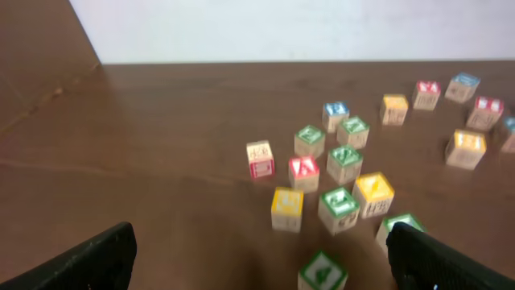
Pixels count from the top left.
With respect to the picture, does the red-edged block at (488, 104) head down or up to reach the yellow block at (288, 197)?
down
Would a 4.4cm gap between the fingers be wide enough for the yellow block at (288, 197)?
Yes
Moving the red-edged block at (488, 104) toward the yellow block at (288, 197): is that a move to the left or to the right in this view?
left
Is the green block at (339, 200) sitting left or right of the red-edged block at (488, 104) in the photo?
left
